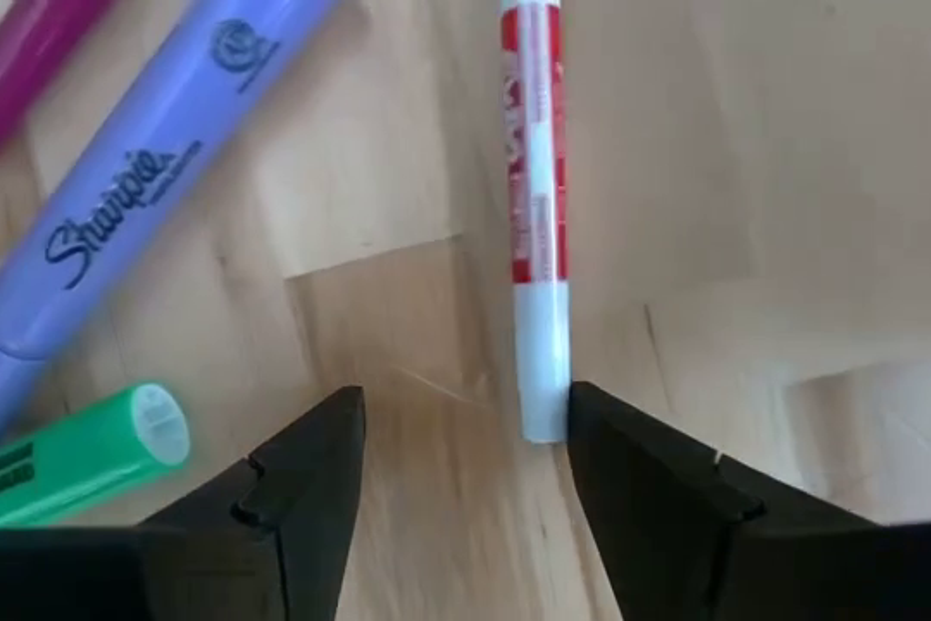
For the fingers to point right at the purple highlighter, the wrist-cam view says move up.
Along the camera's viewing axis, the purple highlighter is 90 mm out.
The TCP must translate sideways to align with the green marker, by 76 mm left.
